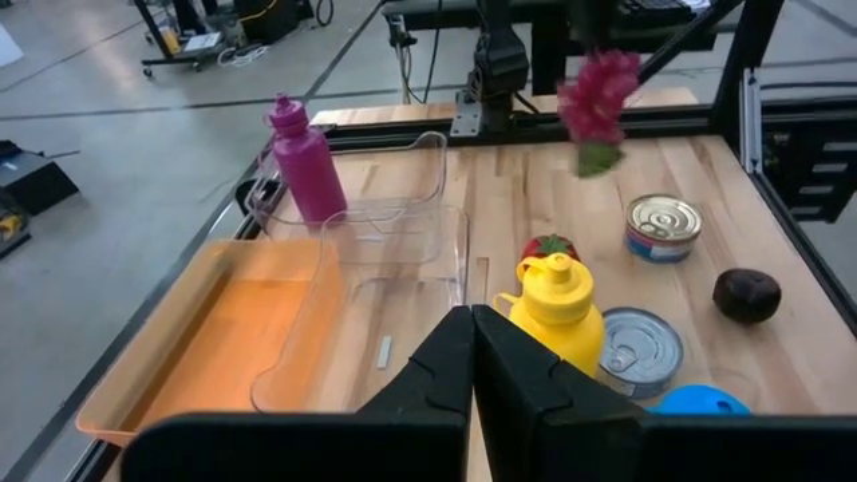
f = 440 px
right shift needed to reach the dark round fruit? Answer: Yes.
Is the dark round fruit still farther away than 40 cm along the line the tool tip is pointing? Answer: No.
